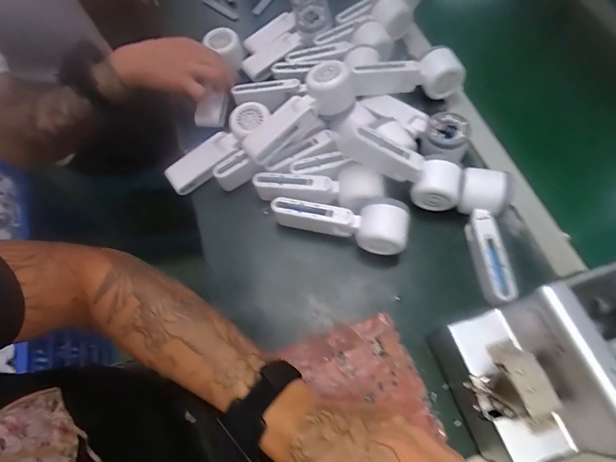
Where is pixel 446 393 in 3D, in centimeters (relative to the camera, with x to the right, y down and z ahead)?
(14.8, 17.3, 37.7)

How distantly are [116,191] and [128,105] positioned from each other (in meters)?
0.392

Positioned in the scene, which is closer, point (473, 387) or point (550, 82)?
point (473, 387)

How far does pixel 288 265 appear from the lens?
1.486ft

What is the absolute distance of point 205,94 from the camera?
1.634ft

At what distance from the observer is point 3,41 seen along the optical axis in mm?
568

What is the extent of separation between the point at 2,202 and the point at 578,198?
5.053 feet

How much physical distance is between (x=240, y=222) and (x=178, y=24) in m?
0.577

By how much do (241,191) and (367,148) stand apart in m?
0.178

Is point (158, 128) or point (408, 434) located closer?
point (408, 434)

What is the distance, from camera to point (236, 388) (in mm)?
280

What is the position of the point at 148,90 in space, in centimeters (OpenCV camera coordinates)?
(-22.8, -20.2, 50.6)

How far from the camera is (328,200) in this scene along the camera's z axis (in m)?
0.454

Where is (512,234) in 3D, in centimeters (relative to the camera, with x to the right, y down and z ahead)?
(26.5, 0.4, 45.7)

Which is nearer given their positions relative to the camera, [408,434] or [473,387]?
[408,434]

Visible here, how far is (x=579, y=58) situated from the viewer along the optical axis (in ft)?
2.677

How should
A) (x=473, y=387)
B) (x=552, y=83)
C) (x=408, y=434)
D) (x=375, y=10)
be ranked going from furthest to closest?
1. (x=552, y=83)
2. (x=375, y=10)
3. (x=473, y=387)
4. (x=408, y=434)

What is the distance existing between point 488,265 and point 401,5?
0.457 meters

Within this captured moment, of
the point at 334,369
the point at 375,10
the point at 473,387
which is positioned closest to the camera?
the point at 473,387

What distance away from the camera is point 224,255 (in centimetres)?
44.8

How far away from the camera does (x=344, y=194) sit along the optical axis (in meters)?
0.450

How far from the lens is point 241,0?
601mm

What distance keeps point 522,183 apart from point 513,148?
643 mm
